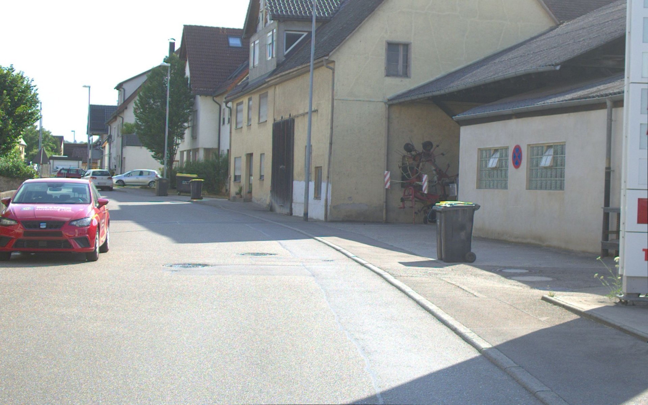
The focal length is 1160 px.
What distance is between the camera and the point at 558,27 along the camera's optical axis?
4203 cm

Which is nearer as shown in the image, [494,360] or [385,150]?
[494,360]

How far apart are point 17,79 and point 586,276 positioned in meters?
39.5

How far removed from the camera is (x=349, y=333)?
11.4 m

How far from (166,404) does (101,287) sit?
8250 mm

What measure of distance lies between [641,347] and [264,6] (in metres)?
46.4

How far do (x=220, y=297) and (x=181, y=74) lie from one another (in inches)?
2564

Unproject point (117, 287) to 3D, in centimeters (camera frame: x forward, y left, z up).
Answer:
(1576, 279, -120)

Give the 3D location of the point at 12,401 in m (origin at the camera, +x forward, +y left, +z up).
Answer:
(7.76, 2.07, -1.35)

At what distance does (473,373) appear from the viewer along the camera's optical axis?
8994 millimetres

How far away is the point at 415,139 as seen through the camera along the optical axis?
40844 millimetres

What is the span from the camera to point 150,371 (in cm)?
896

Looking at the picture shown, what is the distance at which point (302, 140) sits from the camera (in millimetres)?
46035

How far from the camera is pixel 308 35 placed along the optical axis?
50.4m

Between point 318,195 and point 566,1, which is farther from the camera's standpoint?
point 566,1

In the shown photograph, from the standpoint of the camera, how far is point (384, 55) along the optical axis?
4053 centimetres

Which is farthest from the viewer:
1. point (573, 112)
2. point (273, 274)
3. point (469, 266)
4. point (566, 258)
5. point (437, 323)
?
point (573, 112)

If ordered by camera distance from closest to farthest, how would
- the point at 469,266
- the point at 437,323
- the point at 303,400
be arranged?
the point at 303,400, the point at 437,323, the point at 469,266

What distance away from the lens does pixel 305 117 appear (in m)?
45.9

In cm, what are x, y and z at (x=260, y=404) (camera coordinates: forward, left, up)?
(771, 41, -137)

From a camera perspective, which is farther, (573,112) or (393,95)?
(393,95)

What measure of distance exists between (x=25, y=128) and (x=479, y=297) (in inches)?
1599

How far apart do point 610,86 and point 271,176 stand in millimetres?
28228
